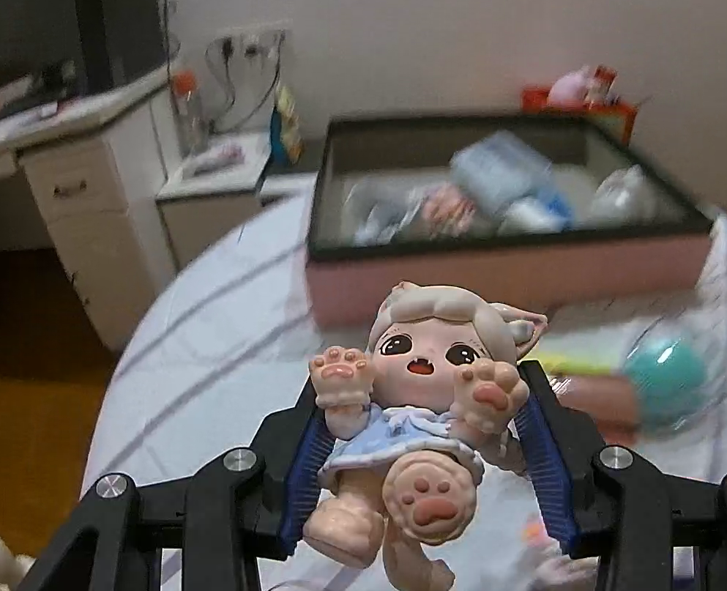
Q1. What's the distance to pixel (143,168) from the camera position?
[A] 106 cm [B] 228 cm [C] 491 cm [D] 49 cm
A1. [A] 106 cm

Q2. What's the distance to pixel (244,430) from the camera position?
[A] 11 cm [B] 22 cm
A2. [B] 22 cm

Q3. What's the distance to pixel (176,39) from the camera position?
[A] 220 cm [B] 119 cm
A3. [B] 119 cm

Q4. What's the distance to pixel (130,282) from the camera position?
[A] 112 cm [B] 69 cm [C] 43 cm [D] 26 cm
A4. [A] 112 cm

Q5. What's the distance to pixel (457,250) from the camera position?
[A] 17 cm [B] 9 cm [C] 25 cm [D] 12 cm
A5. [C] 25 cm

